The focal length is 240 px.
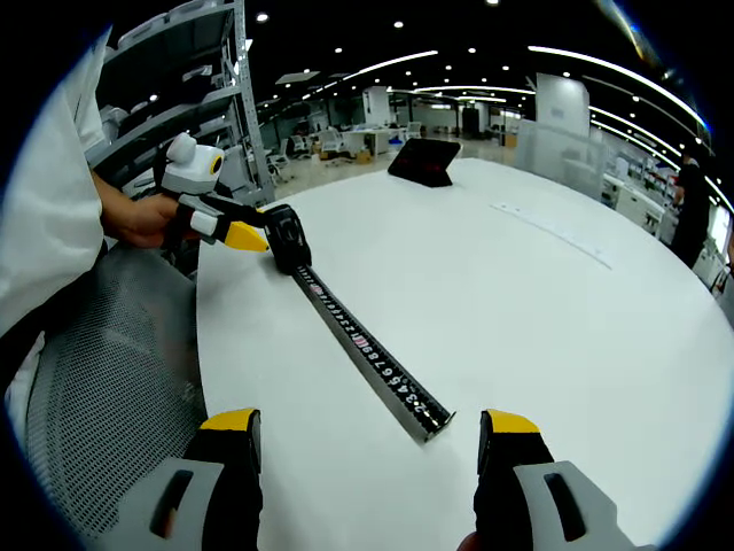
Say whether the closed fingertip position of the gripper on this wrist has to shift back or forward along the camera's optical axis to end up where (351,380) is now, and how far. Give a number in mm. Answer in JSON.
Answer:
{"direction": "forward", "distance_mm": 69}

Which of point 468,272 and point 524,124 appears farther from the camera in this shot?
point 524,124

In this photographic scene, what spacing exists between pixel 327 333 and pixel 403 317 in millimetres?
78

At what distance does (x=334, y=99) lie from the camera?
484.1 centimetres

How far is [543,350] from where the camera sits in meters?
0.189

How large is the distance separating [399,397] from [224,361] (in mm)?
185

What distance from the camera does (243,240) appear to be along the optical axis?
239 mm

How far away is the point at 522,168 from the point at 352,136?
4.523 meters

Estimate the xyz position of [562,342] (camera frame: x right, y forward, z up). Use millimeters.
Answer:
(200, 191, -54)

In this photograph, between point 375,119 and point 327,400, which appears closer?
point 327,400

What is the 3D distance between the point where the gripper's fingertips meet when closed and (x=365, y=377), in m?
0.071

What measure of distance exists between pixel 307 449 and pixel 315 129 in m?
6.527

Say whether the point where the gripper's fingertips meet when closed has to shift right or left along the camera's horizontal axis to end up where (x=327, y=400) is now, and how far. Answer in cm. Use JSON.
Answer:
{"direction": "left", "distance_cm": 3.9}

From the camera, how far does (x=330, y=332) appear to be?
23.7 cm

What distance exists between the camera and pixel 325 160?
15.327ft

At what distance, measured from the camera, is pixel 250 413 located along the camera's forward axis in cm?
9.9

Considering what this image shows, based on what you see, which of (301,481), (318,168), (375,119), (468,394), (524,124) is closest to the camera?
(301,481)

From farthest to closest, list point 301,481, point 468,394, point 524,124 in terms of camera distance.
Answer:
point 524,124 > point 468,394 > point 301,481

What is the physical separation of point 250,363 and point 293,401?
0.219ft

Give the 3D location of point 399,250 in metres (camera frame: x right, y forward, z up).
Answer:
(0.041, 0.338, 0.056)

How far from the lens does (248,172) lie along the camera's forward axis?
107.1cm

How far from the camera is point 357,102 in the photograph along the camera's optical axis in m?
5.062

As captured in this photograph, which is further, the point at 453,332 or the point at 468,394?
the point at 453,332

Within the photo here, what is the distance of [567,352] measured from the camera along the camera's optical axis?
0.180 m

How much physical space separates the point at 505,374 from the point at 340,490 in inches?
6.39

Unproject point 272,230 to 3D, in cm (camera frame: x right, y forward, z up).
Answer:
(-13.1, 29.9, 8.1)

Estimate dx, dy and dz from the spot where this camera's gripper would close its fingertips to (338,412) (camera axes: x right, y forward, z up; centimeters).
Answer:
(-2.9, 4.8, -3.4)
